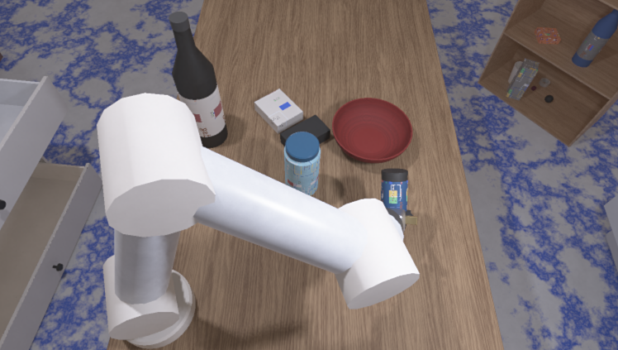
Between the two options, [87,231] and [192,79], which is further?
[87,231]

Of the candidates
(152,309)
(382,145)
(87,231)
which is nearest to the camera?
(152,309)

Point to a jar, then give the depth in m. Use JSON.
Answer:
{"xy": [302, 162], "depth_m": 0.731}

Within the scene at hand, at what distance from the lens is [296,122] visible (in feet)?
3.082

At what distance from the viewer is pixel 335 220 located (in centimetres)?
46.6

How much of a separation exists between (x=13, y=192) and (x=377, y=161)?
3.288 feet

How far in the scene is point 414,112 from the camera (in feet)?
3.177

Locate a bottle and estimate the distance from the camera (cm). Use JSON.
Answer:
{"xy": [197, 83], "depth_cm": 74.1}

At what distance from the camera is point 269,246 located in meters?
0.450

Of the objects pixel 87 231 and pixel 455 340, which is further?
pixel 87 231

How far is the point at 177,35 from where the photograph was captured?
0.680 m

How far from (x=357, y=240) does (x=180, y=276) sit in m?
0.370

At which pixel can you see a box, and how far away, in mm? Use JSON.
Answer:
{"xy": [278, 111], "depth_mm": 923}

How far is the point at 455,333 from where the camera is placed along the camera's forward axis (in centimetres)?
69.6

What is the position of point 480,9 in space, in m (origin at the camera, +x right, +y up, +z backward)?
(1.049, 1.010, -2.491)

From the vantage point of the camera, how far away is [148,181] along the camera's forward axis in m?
0.342

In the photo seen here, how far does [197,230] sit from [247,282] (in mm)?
143

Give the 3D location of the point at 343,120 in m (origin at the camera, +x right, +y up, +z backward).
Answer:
(0.077, 0.122, -0.921)

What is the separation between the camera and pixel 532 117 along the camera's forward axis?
2.009m

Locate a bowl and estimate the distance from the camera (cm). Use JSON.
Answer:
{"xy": [372, 130], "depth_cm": 93.1}

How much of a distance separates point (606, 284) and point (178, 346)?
5.299ft
